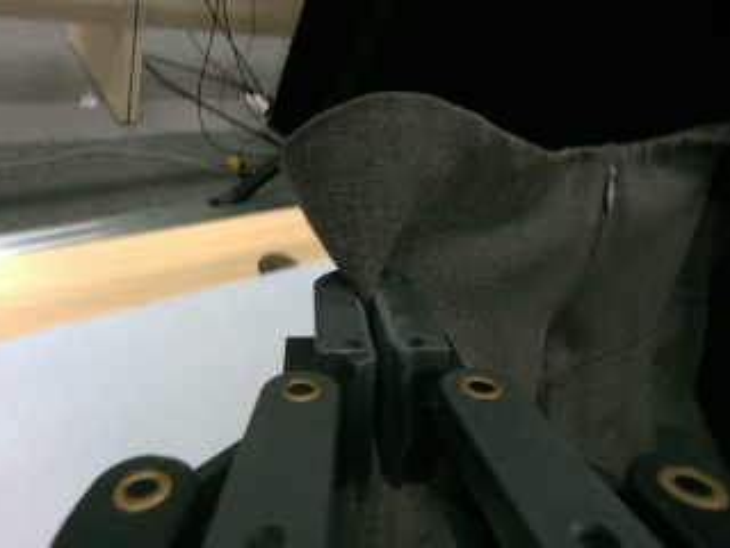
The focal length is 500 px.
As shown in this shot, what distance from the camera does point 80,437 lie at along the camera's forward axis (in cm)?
31.1

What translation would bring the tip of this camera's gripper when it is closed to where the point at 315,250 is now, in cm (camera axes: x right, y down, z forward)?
(-5.5, -3.5, 44.3)

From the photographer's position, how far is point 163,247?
1.548 ft

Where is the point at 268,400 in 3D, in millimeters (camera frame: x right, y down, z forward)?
(-14, 18, 68)

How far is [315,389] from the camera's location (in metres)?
0.072

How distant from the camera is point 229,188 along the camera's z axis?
1.637 metres

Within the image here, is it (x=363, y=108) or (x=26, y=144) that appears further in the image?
(x=26, y=144)

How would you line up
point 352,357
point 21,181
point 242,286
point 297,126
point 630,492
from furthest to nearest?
point 297,126, point 21,181, point 242,286, point 352,357, point 630,492

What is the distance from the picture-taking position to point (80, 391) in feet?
1.085

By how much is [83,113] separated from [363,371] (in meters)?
1.889

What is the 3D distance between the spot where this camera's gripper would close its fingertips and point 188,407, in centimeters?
29.0

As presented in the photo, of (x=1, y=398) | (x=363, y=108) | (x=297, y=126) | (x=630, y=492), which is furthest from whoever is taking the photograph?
(x=297, y=126)

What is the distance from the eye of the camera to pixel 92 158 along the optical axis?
4.837 ft

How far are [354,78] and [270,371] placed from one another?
3.984ft

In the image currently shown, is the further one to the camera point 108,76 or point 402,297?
point 108,76

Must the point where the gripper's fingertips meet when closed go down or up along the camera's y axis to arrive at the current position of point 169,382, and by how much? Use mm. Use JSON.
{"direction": "down", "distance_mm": 75}

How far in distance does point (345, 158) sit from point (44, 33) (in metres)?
2.300

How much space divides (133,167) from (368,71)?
2.601ft

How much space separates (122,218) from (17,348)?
1.139 meters

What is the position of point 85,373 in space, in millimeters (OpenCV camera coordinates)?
(-202, 72, 340)

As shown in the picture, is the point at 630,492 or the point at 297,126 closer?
the point at 630,492

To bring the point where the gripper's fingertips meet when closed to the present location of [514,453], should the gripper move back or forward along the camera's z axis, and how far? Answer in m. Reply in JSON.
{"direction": "back", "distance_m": 0.054}

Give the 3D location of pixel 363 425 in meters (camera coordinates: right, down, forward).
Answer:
(0.000, 0.026, 0.084)

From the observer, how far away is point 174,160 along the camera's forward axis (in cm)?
162.3

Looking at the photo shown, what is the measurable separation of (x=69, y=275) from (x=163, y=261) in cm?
8.3

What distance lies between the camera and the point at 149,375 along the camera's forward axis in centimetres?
36.0

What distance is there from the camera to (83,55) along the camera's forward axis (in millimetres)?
1783
